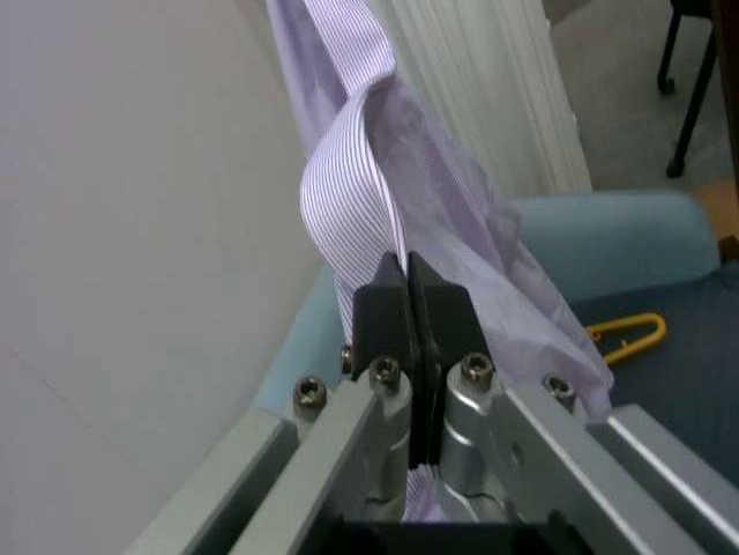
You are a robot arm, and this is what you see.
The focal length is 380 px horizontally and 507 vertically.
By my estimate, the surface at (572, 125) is 107.6 cm from the camera.
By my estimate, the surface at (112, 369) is 57.9 cm from the camera.
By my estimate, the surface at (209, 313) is 73.0 cm from the camera.
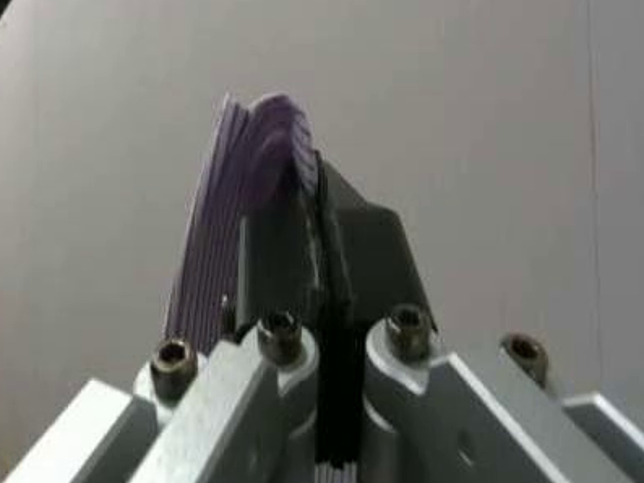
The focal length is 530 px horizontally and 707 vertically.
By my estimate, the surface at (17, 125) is 229.4 cm from the camera.
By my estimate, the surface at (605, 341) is 60.0 cm from the camera.
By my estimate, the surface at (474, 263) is 70.6 cm from the camera.
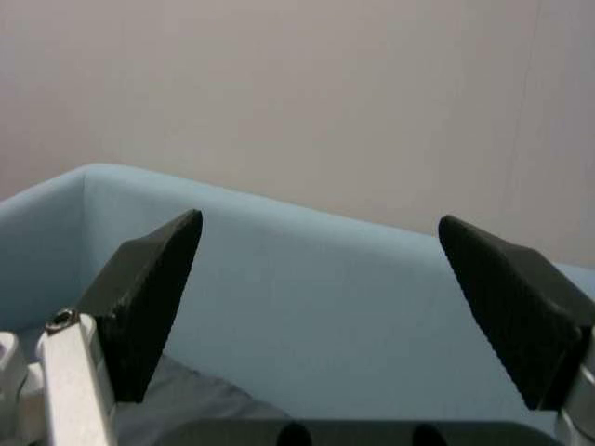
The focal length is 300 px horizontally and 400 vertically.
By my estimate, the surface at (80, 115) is 104.7 cm from the camera.
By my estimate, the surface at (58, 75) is 106.1 cm from the camera.
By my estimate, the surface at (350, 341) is 67.2 cm from the camera.
